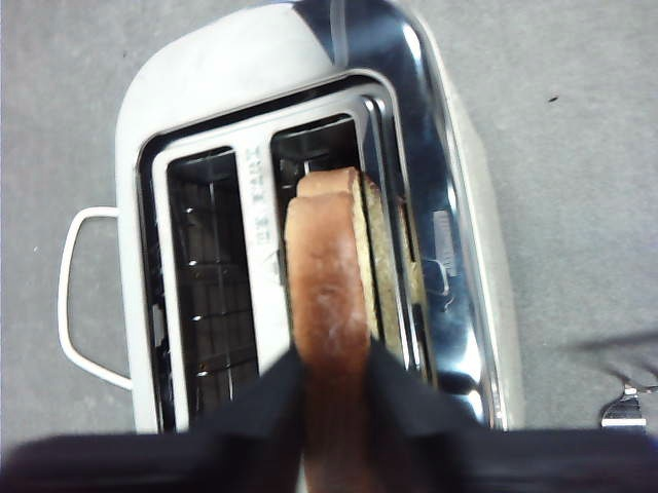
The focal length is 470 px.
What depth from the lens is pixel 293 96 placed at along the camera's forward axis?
18.3 centimetres

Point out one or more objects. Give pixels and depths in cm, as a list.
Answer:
- bread (330, 258): 10.5 cm

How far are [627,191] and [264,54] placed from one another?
0.784 ft

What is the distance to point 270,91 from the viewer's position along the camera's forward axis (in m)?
0.185

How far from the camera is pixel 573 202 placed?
30.4 centimetres

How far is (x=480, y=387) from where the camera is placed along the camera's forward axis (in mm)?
154

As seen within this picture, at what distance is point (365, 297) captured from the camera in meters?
0.107

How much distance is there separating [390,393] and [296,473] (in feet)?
0.093

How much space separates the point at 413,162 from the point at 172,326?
0.125 metres

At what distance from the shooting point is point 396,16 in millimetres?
170

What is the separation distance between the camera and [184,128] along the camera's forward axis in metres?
0.201

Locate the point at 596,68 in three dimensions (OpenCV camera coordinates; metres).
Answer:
(0.167, -0.115, 0.301)

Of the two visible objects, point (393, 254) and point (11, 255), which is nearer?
point (393, 254)

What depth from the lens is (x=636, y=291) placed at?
289mm

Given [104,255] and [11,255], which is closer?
[104,255]

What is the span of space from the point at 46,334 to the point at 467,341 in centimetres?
49.1

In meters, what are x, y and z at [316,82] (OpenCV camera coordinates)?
(-0.008, -0.063, 0.179)

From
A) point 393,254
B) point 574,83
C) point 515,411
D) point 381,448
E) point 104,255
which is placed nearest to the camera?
point 381,448
